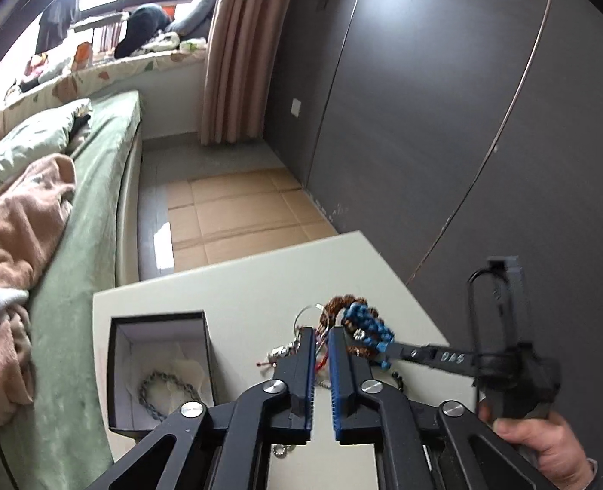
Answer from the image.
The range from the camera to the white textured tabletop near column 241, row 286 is thirteen inches.
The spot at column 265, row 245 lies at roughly forty inches from the camera.
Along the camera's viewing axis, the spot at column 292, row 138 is fifty-four inches out.
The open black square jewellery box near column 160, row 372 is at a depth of nine inches.
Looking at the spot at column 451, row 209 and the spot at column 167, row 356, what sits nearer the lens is the spot at column 167, row 356.
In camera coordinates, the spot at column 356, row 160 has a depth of thirty-eight inches.
